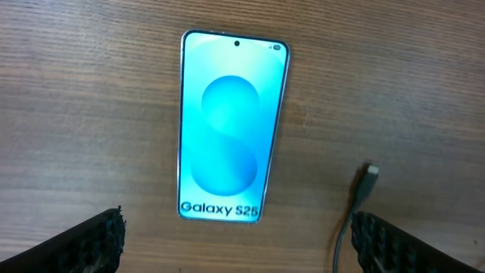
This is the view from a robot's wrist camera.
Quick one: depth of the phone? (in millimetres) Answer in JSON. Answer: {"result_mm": 162}
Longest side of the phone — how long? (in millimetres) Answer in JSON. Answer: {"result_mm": 143}
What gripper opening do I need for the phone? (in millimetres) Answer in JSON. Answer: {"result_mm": 69}
